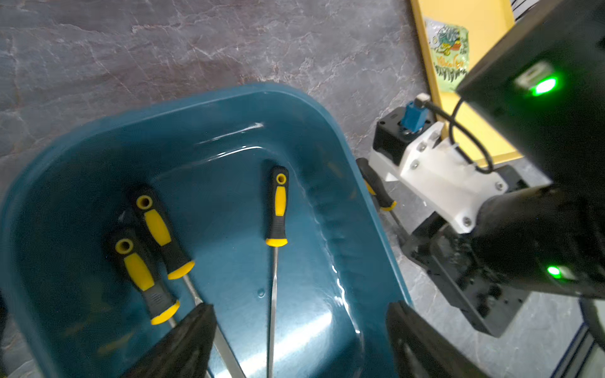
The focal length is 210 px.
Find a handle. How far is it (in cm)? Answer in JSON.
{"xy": [280, 176], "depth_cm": 17.4}
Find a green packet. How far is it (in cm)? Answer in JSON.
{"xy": [448, 37], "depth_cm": 30.0}
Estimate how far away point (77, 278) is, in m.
0.10
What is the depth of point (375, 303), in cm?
16.7
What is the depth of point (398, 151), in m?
0.16
